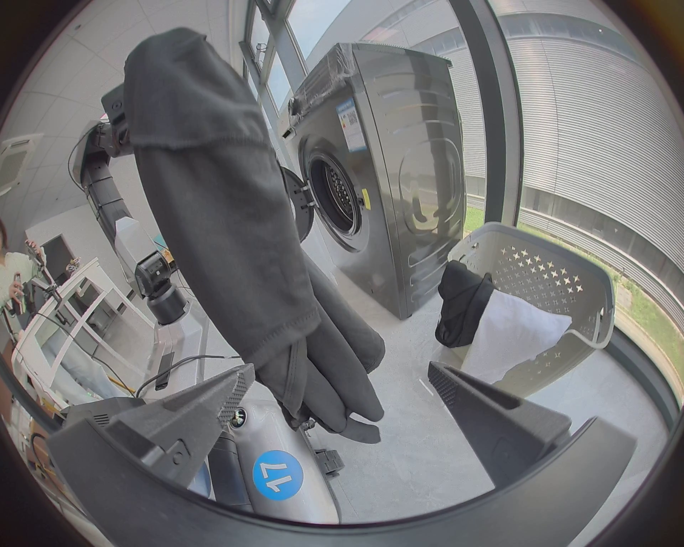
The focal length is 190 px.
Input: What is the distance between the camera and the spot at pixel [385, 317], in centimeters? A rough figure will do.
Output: Somewhere near 78 centimeters.
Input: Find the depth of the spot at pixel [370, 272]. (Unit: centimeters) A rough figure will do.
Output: Maybe 73 centimeters.
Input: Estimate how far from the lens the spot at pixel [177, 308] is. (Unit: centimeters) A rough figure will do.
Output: Depth: 34 centimeters.
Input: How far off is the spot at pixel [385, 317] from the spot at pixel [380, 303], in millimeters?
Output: It comes to 69 millimeters.
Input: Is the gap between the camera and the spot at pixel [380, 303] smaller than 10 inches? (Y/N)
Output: N
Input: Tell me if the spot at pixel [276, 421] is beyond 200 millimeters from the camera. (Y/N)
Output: Y
